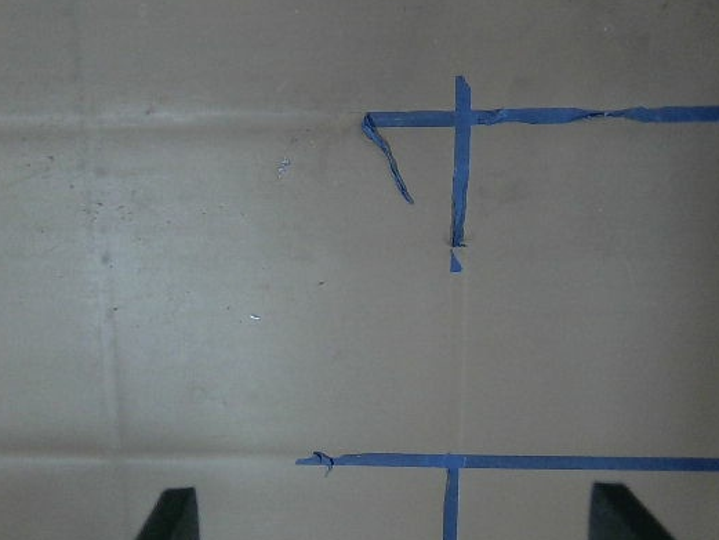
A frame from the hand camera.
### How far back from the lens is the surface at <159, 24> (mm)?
415 millimeters

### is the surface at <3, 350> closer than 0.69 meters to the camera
yes

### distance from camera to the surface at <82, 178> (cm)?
43.5 centimeters

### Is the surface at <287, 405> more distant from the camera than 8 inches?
yes

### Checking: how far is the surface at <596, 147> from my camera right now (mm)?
422 millimeters

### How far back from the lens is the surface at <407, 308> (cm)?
44.6 centimeters

